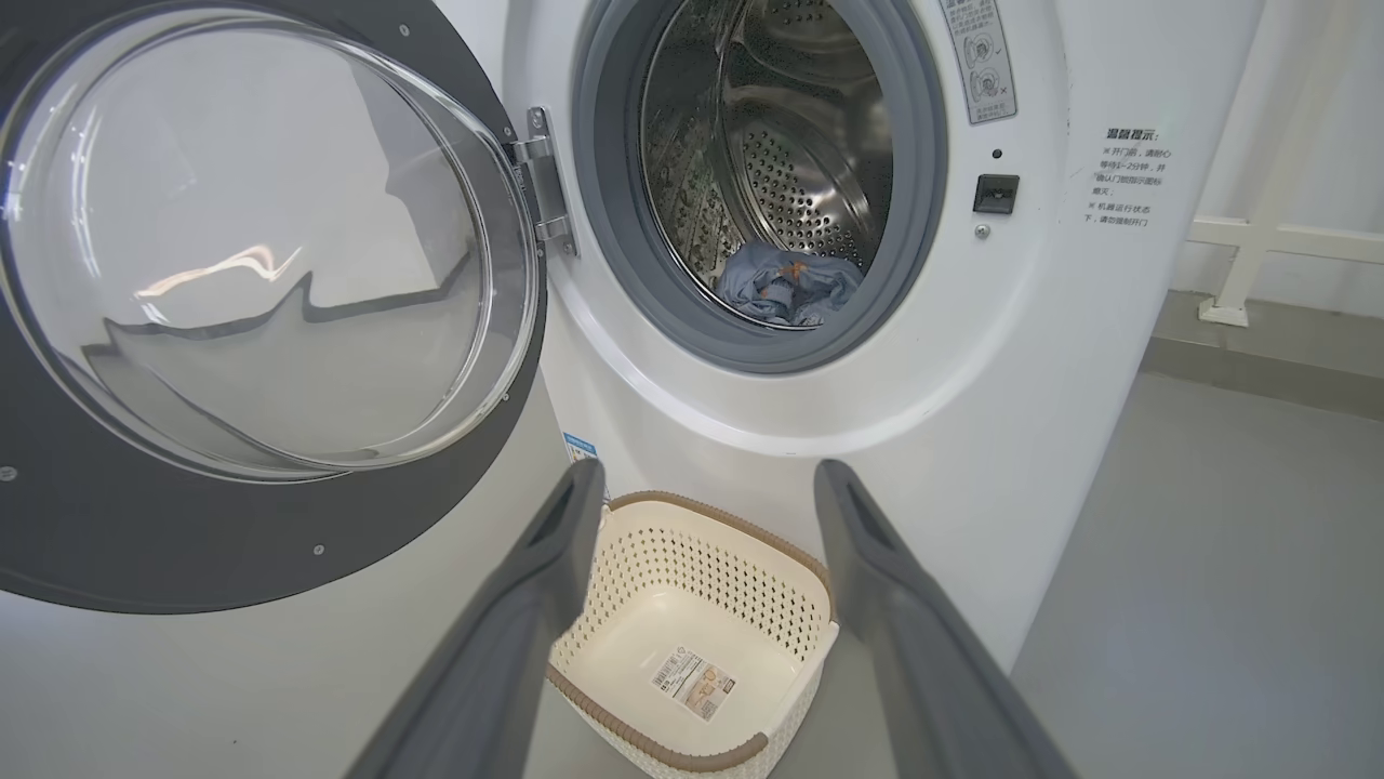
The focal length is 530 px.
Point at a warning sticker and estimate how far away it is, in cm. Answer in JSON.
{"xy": [694, 683], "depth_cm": 51.6}
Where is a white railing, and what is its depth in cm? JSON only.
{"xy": [1256, 234], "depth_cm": 73.8}
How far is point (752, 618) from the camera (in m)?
0.555
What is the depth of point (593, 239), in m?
0.513
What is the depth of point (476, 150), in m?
0.442
